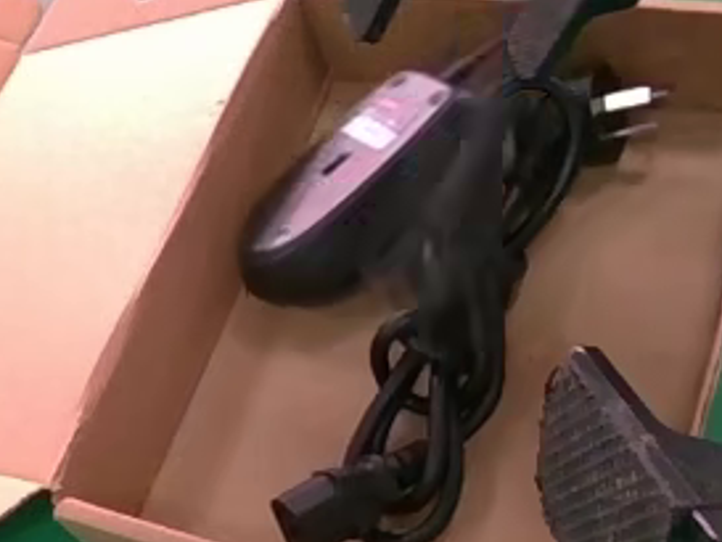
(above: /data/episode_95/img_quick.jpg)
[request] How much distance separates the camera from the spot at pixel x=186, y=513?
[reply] 415 mm
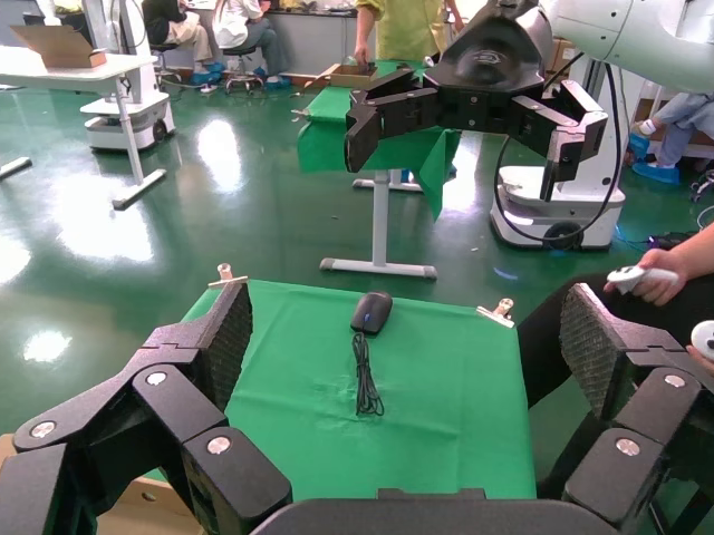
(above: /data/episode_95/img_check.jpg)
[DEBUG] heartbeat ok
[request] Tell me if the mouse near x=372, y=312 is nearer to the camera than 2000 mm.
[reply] Yes
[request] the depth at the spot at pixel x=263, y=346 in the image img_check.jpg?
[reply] 823 mm
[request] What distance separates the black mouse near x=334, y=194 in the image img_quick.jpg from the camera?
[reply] 434 mm
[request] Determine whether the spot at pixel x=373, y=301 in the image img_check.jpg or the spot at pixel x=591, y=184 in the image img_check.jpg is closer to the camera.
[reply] The spot at pixel x=373, y=301 in the image img_check.jpg
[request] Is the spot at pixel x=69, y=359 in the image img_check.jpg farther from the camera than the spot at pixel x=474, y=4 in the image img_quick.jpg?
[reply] Yes
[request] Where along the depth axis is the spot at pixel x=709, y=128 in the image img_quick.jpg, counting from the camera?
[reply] 467 mm
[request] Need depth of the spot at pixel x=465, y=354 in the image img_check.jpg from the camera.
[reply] 814 mm
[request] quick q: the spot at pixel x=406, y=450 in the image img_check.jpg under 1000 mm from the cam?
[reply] Yes
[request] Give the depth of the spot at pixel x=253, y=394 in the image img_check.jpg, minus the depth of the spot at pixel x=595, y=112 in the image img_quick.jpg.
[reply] 282 mm
